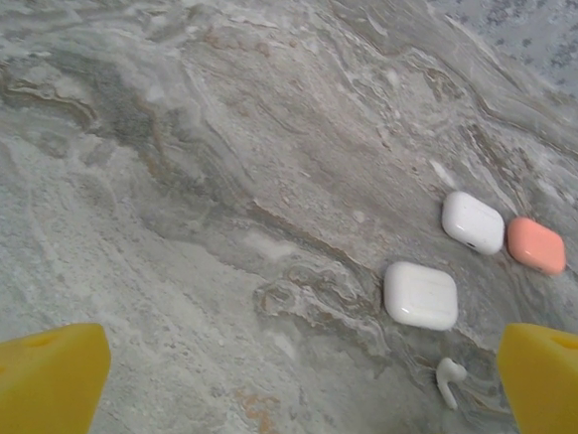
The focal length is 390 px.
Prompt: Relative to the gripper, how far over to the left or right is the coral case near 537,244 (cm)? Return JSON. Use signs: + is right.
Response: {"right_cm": 21.7}

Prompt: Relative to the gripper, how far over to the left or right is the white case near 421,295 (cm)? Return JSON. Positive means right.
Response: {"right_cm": 8.8}

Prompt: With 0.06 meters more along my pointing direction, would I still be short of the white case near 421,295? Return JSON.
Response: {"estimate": true}

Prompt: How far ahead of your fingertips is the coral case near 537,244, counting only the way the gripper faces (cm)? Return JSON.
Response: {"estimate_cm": 22.8}

